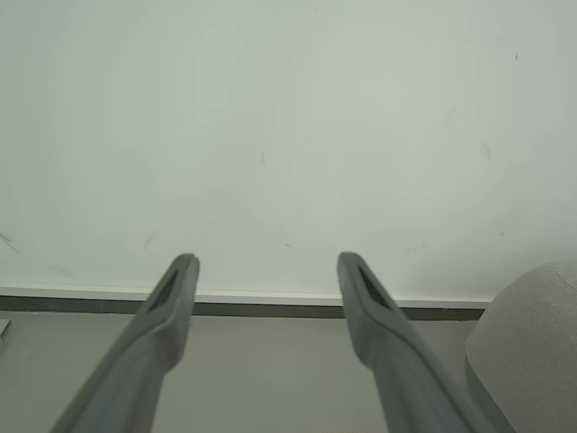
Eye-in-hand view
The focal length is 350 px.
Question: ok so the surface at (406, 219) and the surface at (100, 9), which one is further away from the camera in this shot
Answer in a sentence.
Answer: Between the surface at (406, 219) and the surface at (100, 9), the greater distance from the camera belongs to the surface at (406, 219).

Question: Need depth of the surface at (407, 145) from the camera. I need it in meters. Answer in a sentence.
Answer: In camera coordinates, the surface at (407, 145) has a depth of 0.668 metres.

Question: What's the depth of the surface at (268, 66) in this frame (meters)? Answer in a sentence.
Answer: The surface at (268, 66) lies at roughly 0.562 metres from the camera.

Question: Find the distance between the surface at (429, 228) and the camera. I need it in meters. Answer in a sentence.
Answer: The estimated depth of the surface at (429, 228) from the camera is 0.770 metres.

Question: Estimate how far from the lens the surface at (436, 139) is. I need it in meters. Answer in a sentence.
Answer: The surface at (436, 139) lies at roughly 0.673 metres from the camera.

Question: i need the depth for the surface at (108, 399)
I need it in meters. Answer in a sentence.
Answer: Relative to the camera, the surface at (108, 399) sits at a depth of 0.057 metres.

